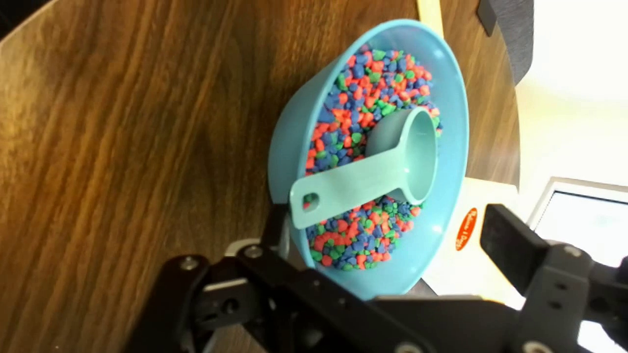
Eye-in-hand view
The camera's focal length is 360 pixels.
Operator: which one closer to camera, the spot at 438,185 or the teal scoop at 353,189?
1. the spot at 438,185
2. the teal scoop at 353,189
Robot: 2.
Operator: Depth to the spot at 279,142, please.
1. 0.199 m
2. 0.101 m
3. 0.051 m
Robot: 1.
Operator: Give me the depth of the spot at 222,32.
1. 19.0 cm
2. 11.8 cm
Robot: 1.
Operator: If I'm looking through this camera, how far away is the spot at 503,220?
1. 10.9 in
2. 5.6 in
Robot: 2.
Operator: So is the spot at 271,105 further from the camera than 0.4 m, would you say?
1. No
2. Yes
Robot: 1.
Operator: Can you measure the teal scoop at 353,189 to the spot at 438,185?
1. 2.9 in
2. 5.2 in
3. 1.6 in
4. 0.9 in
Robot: 2.
